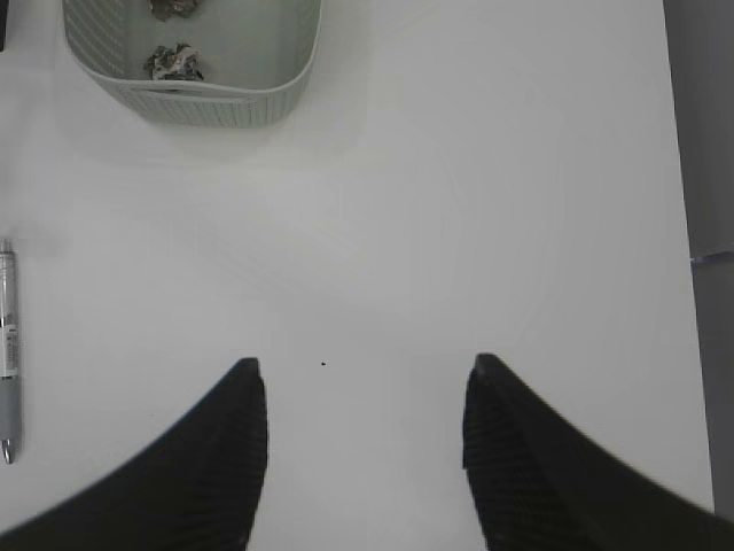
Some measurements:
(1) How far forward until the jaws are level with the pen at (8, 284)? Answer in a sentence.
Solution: Only counting the approach direction, the pen at (8, 284) is forward of the fingertip plane by 24.9 cm.
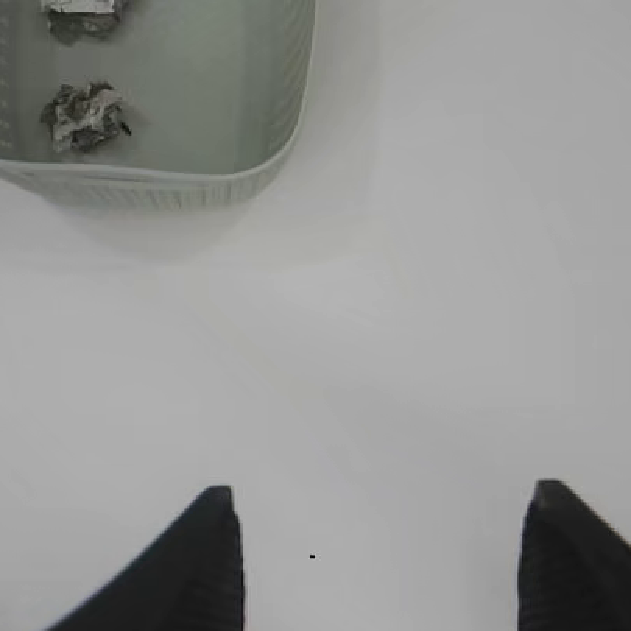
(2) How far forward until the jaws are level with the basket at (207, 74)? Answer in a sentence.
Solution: Only counting the approach direction, the basket at (207, 74) is forward of the fingertip plane by 32.6 cm.
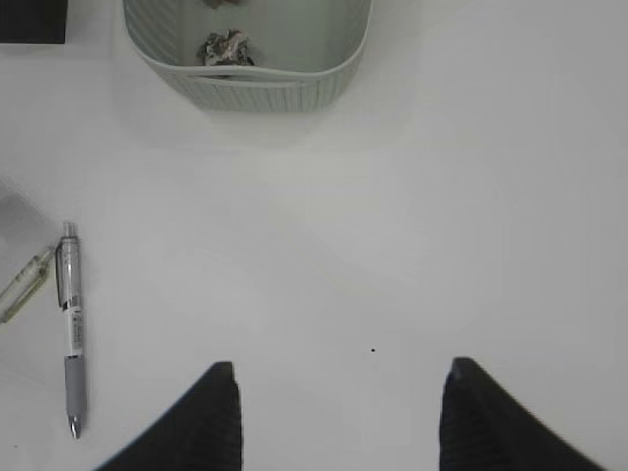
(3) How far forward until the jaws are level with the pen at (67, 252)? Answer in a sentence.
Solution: Only counting the approach direction, the pen at (67, 252) is forward of the fingertip plane by 27.6 cm.
